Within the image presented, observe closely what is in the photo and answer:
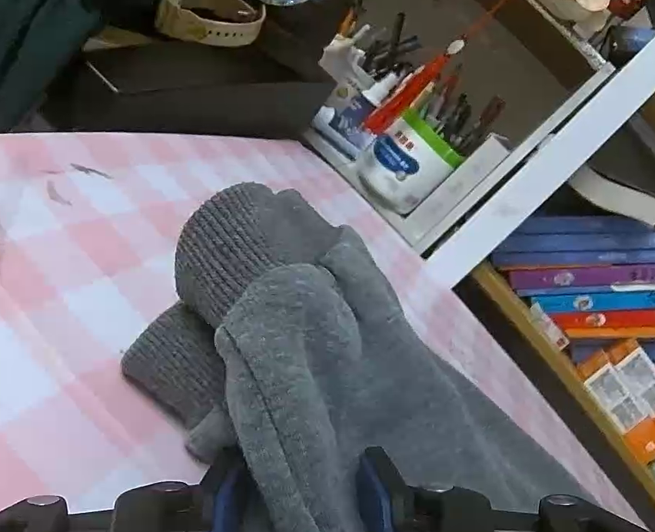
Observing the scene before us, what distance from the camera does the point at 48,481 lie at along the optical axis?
11.8cm

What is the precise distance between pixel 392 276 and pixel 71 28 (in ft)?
1.019

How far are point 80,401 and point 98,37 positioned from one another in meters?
0.284

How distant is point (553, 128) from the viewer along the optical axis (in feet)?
1.946

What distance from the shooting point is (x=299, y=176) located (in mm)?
488

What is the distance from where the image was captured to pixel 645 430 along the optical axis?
59.7 cm

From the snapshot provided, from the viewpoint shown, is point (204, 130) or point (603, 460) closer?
point (204, 130)

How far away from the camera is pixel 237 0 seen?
1.472 ft

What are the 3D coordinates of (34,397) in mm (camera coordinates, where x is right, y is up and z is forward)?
(-76, -33, 133)

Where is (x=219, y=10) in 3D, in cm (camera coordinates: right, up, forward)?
(-8.9, 22.0, 45.0)

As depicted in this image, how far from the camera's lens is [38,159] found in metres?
0.213

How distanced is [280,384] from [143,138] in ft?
0.724

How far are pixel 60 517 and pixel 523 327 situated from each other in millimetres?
587

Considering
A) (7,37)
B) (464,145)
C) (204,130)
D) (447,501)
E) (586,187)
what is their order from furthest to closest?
1. (464,145)
2. (586,187)
3. (204,130)
4. (7,37)
5. (447,501)

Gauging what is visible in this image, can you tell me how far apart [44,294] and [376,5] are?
82.2 cm

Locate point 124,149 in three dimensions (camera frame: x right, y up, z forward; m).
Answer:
(-0.103, 0.061, 0.278)

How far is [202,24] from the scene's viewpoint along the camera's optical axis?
1.342 feet

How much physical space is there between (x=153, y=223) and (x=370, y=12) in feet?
2.064

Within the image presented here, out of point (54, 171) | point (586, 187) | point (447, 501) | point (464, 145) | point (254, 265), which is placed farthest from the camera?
point (464, 145)

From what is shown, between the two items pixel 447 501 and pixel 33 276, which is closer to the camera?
pixel 447 501

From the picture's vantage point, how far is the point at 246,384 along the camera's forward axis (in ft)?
0.420

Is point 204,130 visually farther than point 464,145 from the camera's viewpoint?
No

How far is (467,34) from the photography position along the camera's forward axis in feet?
2.690
